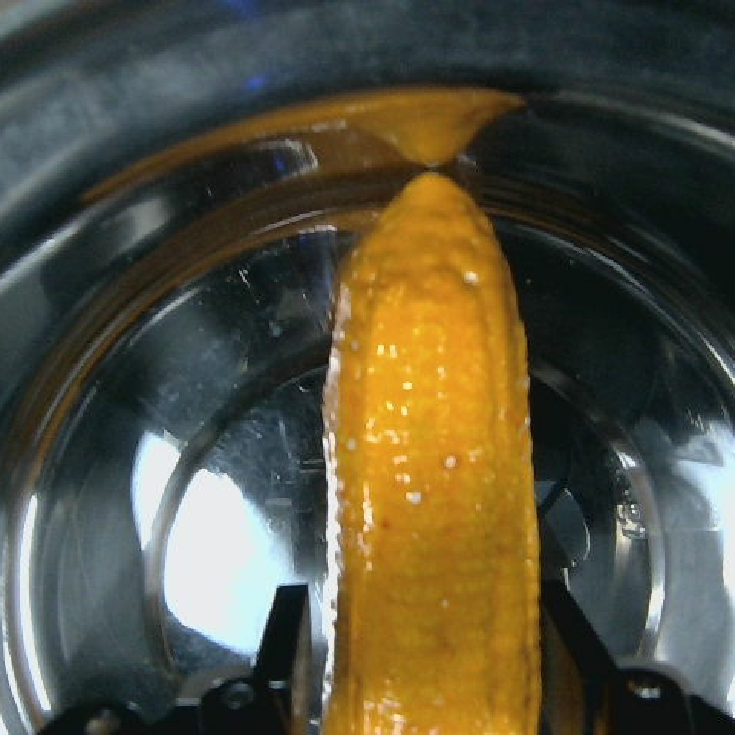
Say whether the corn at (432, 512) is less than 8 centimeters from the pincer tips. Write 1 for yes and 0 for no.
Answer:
1
